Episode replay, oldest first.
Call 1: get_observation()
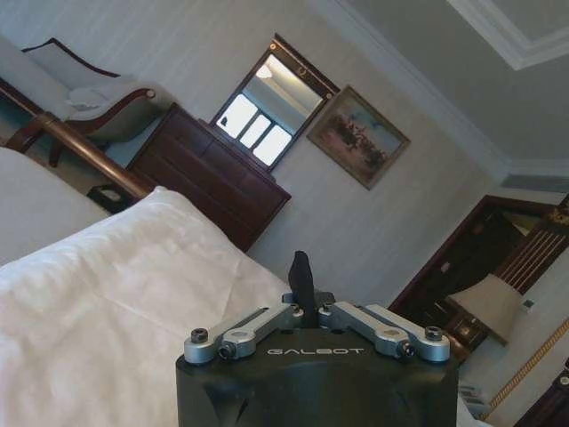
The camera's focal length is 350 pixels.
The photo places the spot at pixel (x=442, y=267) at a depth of 3.43 m.
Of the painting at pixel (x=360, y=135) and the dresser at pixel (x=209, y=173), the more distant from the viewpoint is the painting.
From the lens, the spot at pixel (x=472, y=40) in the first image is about 2.38 m away.
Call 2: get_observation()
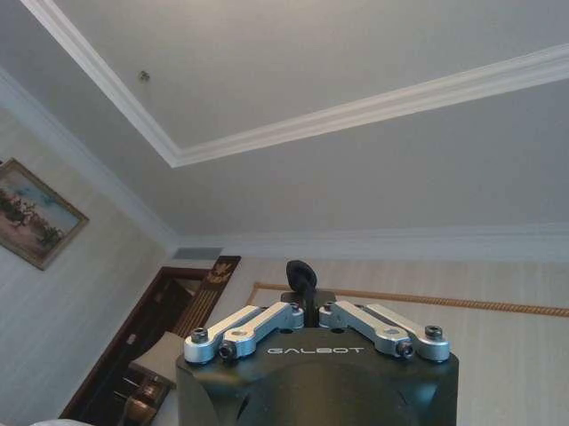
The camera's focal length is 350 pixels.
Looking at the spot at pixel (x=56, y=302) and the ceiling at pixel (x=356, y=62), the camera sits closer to the ceiling at pixel (x=356, y=62).
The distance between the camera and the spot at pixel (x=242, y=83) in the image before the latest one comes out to 3.06 m.
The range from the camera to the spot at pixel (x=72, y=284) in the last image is 3.26 m.
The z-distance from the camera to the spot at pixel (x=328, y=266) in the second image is 2.77 m.
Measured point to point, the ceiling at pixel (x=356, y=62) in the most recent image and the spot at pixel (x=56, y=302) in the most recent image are 3.20 m apart.
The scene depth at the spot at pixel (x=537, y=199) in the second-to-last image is 2.86 m.
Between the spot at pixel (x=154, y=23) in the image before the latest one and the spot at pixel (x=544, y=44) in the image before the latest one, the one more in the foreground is the spot at pixel (x=544, y=44) in the image before the latest one.
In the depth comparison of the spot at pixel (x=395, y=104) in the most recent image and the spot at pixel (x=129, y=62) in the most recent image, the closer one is the spot at pixel (x=395, y=104) in the most recent image.
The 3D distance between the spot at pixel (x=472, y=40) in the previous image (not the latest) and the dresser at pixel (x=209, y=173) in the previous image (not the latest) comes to 2.10 m.
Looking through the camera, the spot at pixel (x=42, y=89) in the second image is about 2.86 m away.
